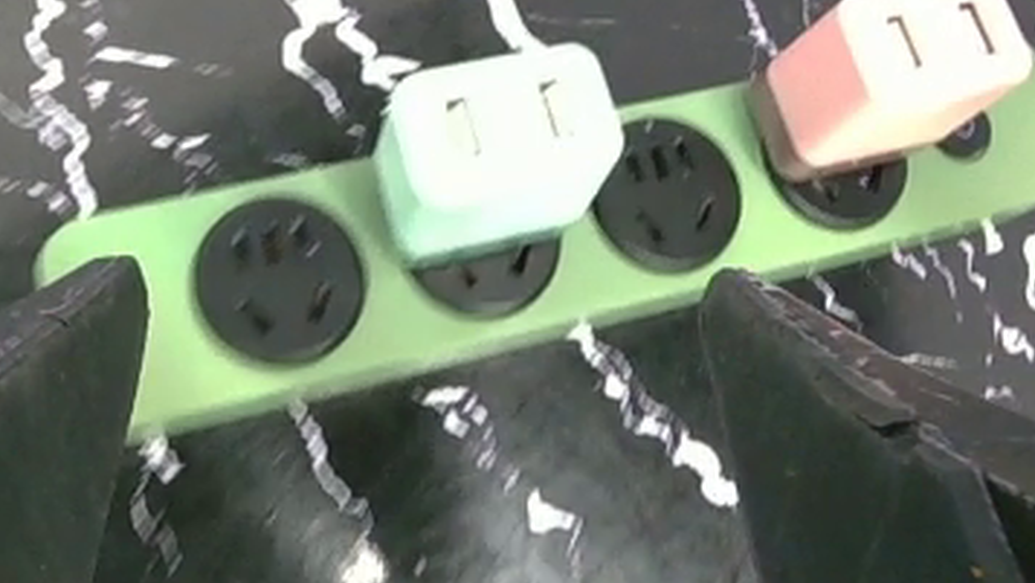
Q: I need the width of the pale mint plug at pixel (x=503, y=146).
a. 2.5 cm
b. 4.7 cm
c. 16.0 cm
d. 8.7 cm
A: b
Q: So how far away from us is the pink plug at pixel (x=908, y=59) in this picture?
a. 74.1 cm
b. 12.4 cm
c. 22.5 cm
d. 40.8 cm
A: c
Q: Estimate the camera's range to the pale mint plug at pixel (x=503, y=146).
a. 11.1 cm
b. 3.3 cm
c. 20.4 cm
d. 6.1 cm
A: c
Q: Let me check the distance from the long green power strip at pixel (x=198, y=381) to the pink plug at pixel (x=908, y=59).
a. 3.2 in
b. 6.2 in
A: b
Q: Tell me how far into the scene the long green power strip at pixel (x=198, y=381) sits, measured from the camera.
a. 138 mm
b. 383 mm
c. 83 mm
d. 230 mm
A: d
